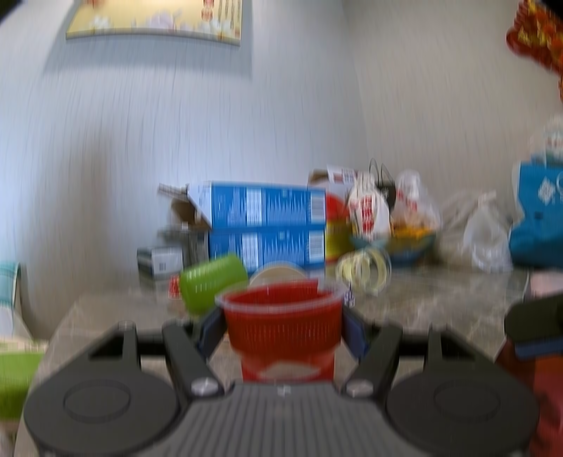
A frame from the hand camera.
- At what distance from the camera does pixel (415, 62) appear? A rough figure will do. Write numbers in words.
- eight hundred thirty-eight millimetres
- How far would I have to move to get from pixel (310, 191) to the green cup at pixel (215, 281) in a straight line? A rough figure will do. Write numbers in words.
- four hundred eight millimetres
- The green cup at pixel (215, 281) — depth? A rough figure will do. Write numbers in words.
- three hundred twenty-eight millimetres
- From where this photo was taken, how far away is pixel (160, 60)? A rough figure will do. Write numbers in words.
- six hundred thirty-nine millimetres
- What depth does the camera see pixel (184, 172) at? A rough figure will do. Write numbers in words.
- seven hundred thirty-two millimetres
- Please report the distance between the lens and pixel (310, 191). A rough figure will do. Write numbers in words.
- six hundred fifty-three millimetres
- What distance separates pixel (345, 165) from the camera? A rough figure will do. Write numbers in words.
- one thousand eighty-three millimetres
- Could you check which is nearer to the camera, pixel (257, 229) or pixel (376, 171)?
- pixel (257, 229)
